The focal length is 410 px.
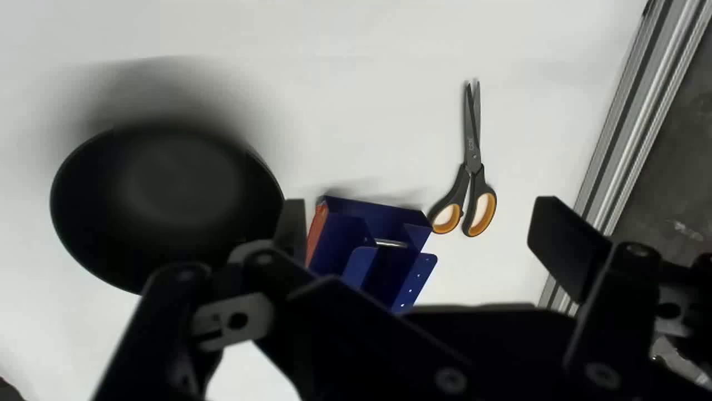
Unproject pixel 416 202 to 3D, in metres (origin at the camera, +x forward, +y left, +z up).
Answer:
(0.473, -0.068, 0.000)

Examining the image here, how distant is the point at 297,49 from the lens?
0.36 meters

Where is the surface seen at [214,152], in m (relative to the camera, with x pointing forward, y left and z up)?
(0.377, 0.133, 0.046)

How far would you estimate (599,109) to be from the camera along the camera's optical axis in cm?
46.9

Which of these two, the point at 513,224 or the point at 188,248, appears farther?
the point at 513,224

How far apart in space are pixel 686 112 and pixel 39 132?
2.199 feet

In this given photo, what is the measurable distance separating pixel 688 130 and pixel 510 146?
22.1 centimetres

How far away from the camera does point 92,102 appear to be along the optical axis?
0.35 m

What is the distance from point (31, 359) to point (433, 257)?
47.3cm

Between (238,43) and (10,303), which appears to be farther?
(10,303)

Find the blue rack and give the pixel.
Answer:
(339,240)

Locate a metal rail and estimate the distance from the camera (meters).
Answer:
(639, 122), 0.470 meters

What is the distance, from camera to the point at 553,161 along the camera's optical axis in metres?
0.49

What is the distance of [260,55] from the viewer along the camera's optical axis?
0.36m

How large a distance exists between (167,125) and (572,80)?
403mm

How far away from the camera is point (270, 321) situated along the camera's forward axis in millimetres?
102

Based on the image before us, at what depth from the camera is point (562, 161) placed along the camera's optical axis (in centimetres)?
49.2

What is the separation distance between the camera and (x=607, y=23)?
414 mm

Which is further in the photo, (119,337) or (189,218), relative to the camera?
(119,337)
